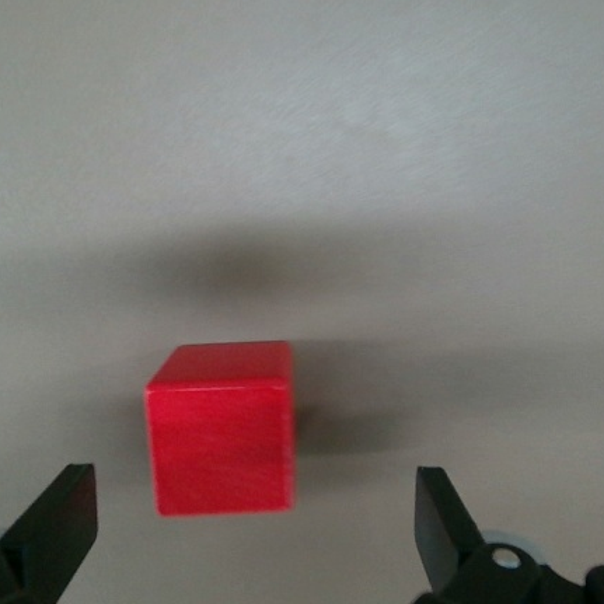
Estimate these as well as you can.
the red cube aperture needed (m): 0.05
